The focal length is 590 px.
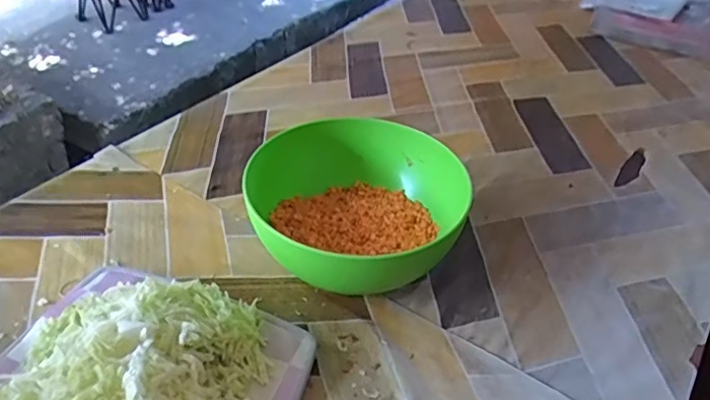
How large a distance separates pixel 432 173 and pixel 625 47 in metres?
0.551

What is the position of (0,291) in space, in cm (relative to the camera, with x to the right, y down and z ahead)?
(-29.2, 7.6, 48.3)

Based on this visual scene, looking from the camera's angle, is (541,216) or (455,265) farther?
(541,216)

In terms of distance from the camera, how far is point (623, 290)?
0.518m

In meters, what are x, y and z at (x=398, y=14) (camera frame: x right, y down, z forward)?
(0.067, -0.289, 0.915)

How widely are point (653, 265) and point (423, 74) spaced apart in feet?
1.339

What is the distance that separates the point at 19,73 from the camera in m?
2.420

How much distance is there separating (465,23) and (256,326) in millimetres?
672

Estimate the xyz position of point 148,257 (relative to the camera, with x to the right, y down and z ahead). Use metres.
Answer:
(-0.187, 0.052, 0.530)

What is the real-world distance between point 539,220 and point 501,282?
0.331 ft

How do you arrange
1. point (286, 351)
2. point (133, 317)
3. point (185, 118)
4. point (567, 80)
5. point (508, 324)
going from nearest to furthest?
point (133, 317) → point (286, 351) → point (508, 324) → point (185, 118) → point (567, 80)

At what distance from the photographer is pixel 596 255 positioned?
551mm

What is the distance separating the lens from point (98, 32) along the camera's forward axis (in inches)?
103.61

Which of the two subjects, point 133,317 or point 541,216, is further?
point 541,216

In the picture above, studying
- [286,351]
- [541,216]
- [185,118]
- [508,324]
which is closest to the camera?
[286,351]

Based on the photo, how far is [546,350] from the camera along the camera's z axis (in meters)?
0.465

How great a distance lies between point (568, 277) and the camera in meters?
0.530

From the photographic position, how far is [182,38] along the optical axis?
2742mm

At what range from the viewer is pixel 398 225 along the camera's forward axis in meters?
0.523

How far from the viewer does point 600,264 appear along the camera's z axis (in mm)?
542

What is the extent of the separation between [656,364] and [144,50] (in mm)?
2570

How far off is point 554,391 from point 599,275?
0.143 meters

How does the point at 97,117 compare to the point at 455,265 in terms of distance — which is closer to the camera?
the point at 455,265
